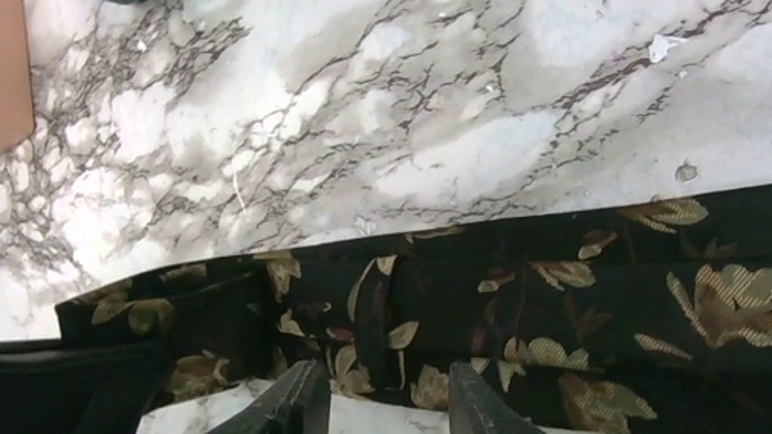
| the fabric at <720, 320> left/right of gripper | right |
| TCP to the fabric at <720, 320> along tool axis | 16 millimeters |
